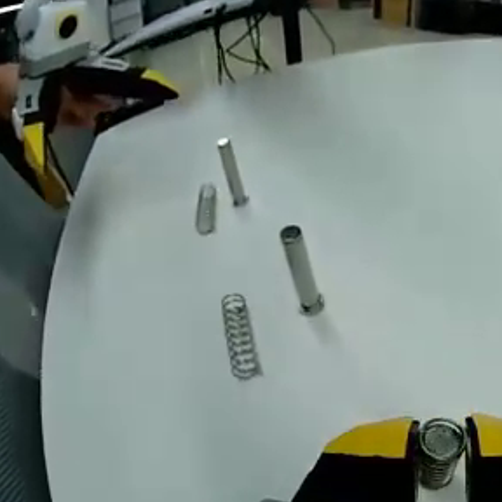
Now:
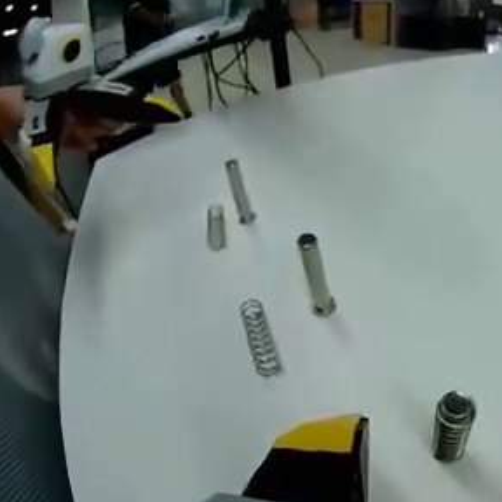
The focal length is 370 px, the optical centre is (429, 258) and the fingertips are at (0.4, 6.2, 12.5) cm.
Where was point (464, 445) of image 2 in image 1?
[452, 472]
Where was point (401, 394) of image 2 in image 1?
[386, 401]
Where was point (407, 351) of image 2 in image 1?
[397, 357]
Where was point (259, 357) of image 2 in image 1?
[237, 357]
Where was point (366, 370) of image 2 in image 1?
[352, 374]
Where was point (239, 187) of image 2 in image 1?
[233, 170]
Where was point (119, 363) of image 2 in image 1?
[99, 351]
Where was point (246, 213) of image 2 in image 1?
[239, 196]
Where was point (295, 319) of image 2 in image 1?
[277, 318]
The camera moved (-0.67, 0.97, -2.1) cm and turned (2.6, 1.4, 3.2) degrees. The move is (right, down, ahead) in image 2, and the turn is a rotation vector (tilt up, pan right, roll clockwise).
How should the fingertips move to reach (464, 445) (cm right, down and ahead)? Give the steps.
Same point in image 1: (452, 472)
Lens distortion: too large to triangulate
Depth by eye ≈ 15.6 cm
Right of the camera ≈ 1.6 cm
Down from the camera ≈ 8.7 cm
Offset = (right, down, depth) - fingertips = (1.6, 8.7, 15.6) - (0.4, 6.2, 12.5) = (1.2, 2.5, 3.1) cm
Between the fingers? no
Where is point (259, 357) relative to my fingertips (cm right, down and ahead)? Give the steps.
Same point in image 1: (237, 357)
Lens distortion: too large to triangulate
Depth by eye ≈ 20.0 cm
Right of the camera ≈ -10.2 cm
Down from the camera ≈ 6.0 cm
Offset = (right, down, depth) - fingertips = (-10.2, 6.0, 20.0) - (0.4, 6.2, 12.5) = (-10.6, -0.2, 7.5) cm
Between the fingers? no
